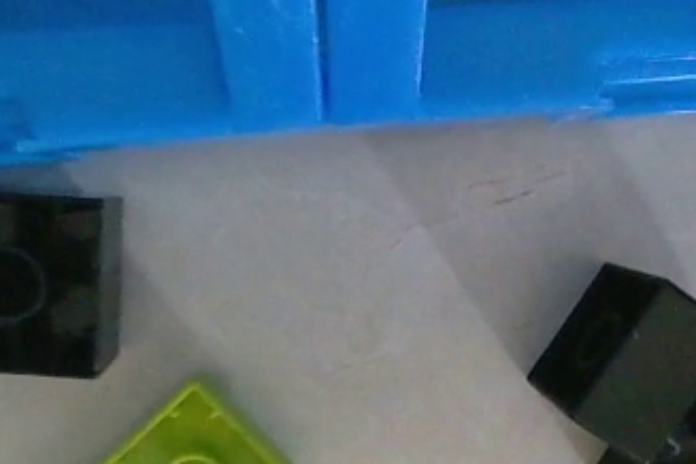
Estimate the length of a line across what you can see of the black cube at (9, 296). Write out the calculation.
True size: about 3.2 cm
Endpoints: (4, 373), (16, 192)
Size in the image = sqrt((16 - 4)^2 + (373 - 192)^2) = 181 px
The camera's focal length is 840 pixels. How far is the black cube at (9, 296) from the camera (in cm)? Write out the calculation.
Distance = focal length * true size / size in the image = 840 * 3.2 / 181 = 14.9 cm
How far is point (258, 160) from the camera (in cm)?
16.8
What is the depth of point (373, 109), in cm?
11.4
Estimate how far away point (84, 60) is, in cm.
10.7
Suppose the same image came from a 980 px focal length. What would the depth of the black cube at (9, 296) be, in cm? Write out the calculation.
Distance = focal length * true size / size in the image = 980 * 3.2 / 181 = 17.3 cm
